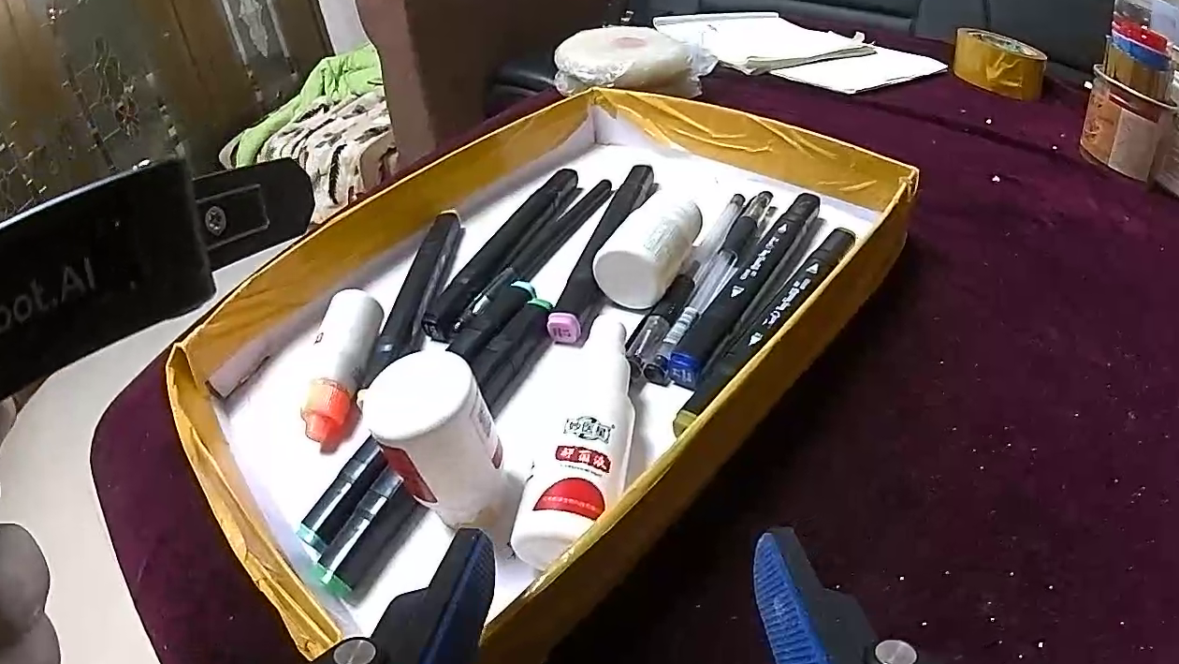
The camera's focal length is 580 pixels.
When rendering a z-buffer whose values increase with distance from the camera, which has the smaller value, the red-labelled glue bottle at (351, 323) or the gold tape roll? the red-labelled glue bottle
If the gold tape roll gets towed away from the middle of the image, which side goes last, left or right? left
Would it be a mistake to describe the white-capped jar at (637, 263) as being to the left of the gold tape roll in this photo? no
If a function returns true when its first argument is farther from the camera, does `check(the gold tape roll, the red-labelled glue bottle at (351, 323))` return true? yes
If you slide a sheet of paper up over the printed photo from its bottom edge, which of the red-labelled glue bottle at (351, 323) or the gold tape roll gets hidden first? the red-labelled glue bottle
